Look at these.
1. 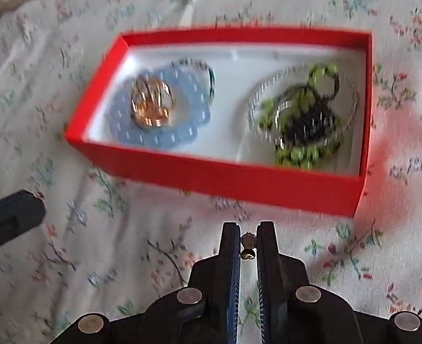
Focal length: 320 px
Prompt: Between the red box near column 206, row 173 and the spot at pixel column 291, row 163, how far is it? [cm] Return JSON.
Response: {"result_cm": 4.3}

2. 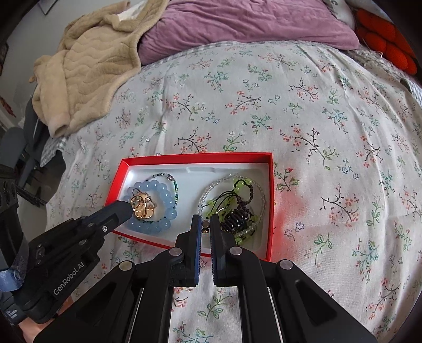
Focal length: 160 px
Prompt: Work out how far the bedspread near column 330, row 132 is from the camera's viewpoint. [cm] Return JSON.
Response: {"result_cm": 17.1}

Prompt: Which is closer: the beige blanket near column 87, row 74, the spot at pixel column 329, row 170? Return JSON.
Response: {"result": "spot at pixel column 329, row 170"}

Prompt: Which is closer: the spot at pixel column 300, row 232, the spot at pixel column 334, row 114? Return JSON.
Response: {"result": "spot at pixel column 300, row 232"}

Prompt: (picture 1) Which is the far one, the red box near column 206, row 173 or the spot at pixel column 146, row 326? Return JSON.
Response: {"result": "red box near column 206, row 173"}

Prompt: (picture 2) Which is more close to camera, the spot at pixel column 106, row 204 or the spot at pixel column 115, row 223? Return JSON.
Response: {"result": "spot at pixel column 115, row 223"}

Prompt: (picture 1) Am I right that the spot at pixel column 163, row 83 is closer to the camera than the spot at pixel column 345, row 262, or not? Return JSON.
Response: {"result": false}

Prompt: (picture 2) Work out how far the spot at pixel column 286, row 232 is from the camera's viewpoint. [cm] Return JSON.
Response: {"result_cm": 14.5}

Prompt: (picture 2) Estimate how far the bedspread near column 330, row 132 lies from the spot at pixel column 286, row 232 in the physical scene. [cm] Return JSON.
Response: {"result_cm": 15.3}

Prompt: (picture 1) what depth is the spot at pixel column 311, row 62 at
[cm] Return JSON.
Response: {"result_cm": 17.5}

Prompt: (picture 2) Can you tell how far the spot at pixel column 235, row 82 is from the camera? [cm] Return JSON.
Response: {"result_cm": 24.9}

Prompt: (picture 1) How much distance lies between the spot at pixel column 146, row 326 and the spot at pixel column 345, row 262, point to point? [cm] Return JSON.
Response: {"result_cm": 12.5}

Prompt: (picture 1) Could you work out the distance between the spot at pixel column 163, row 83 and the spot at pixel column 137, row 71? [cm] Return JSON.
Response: {"result_cm": 3.6}

